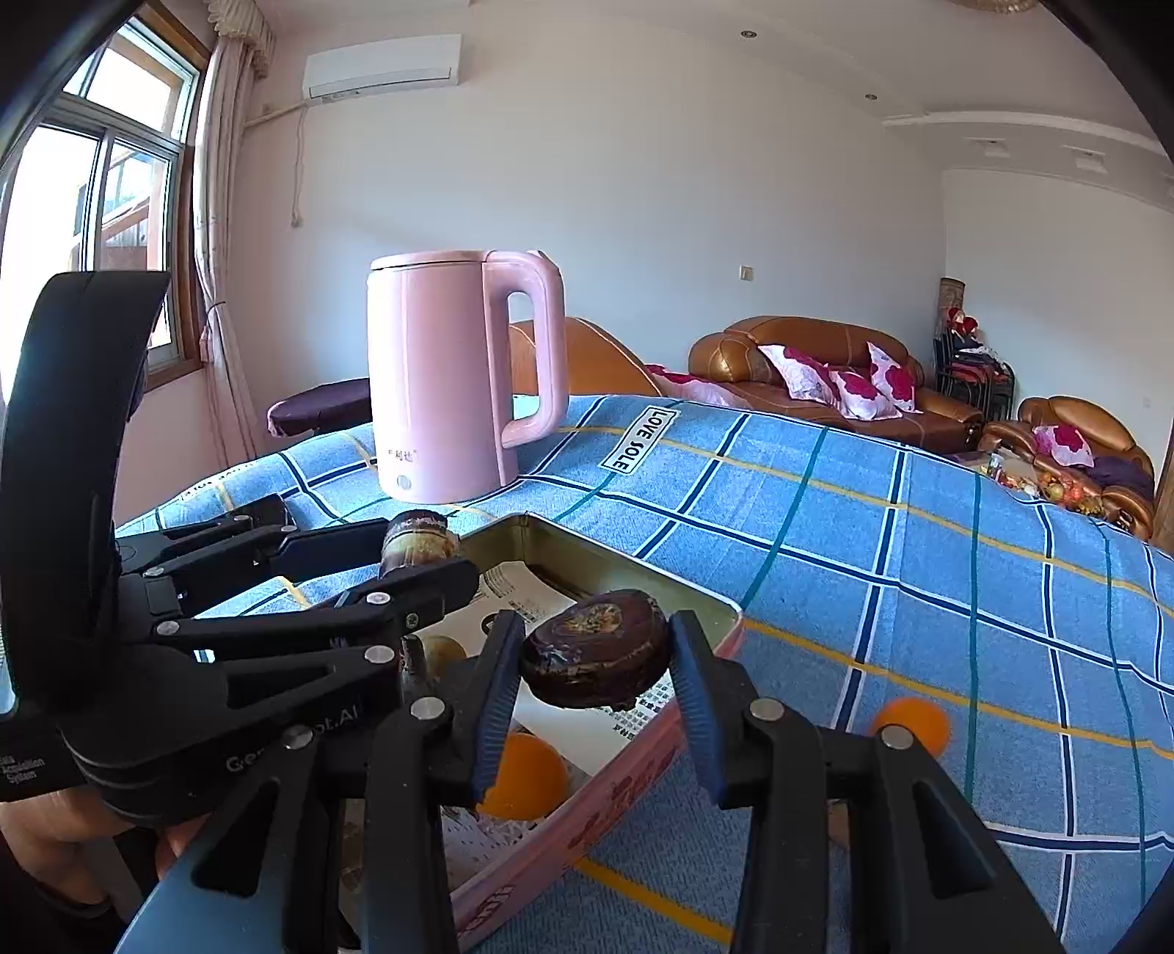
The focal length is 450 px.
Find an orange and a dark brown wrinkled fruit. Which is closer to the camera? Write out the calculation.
Orange: at (532, 783), depth ≈ 13.1 cm
Dark brown wrinkled fruit: at (605, 650), depth ≈ 10.3 cm
Comparison: 10.3 < 13.1
Closer: dark brown wrinkled fruit
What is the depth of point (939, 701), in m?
0.169
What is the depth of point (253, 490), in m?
0.345
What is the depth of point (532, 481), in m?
0.412
